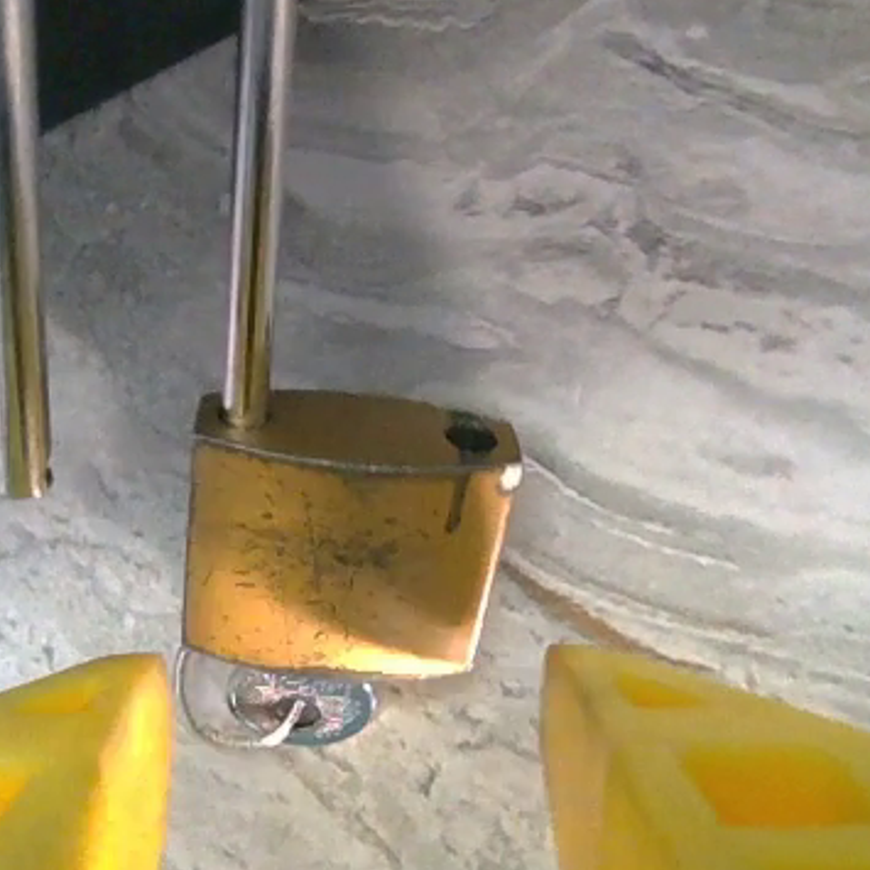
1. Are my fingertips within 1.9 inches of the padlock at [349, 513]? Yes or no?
yes
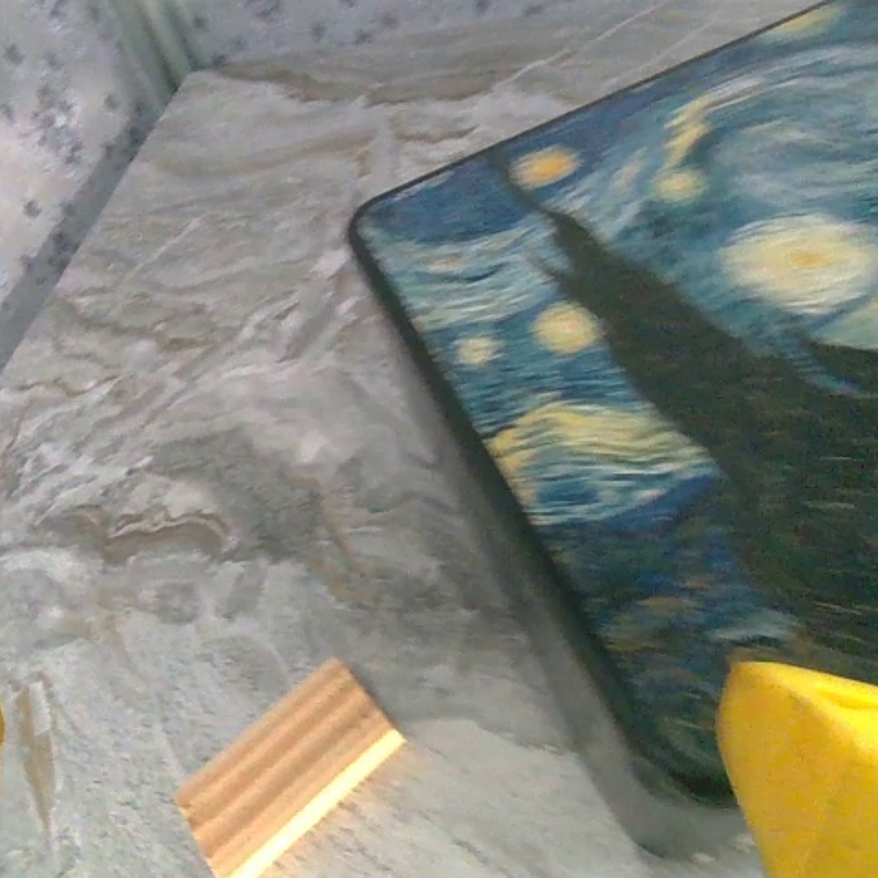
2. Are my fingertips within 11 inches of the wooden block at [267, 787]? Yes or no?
yes
